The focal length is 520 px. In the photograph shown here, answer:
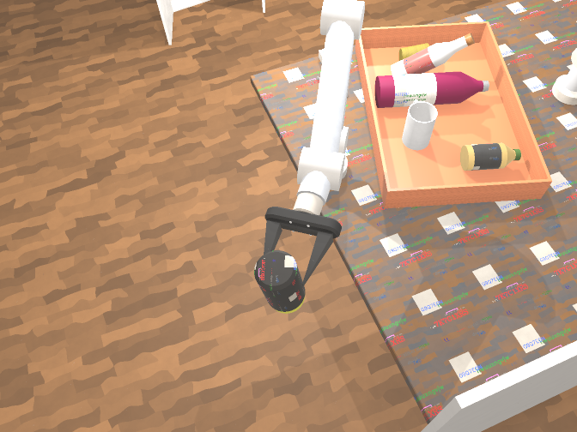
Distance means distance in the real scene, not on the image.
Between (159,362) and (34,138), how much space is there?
4.242 feet

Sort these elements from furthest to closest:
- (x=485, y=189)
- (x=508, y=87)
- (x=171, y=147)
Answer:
(x=171, y=147) → (x=508, y=87) → (x=485, y=189)

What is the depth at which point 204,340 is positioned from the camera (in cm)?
192.6

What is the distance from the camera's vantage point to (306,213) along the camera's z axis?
3.114 feet

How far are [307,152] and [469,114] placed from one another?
684 mm

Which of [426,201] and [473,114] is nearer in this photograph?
[426,201]

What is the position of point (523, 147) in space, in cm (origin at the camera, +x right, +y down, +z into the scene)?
(62.3, -18.3, 136.8)

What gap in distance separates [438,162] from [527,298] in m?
0.416

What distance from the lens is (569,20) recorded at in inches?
65.73

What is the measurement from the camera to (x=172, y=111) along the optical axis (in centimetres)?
254.6

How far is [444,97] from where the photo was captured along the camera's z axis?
56.20 inches

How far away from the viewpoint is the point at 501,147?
1312 millimetres

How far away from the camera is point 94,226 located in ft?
7.245

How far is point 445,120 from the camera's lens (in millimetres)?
1453

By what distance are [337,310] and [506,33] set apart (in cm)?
111.6

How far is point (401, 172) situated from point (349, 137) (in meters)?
0.179

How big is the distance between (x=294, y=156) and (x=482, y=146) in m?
0.486

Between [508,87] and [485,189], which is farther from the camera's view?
[508,87]

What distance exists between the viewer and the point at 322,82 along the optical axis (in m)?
1.037

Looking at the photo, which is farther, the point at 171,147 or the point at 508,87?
the point at 171,147

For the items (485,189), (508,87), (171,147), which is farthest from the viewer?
(171,147)

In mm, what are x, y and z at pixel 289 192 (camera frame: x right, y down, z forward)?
(6, -103, 2268)

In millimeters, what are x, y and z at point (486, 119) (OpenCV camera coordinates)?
(555, -271, 1450)
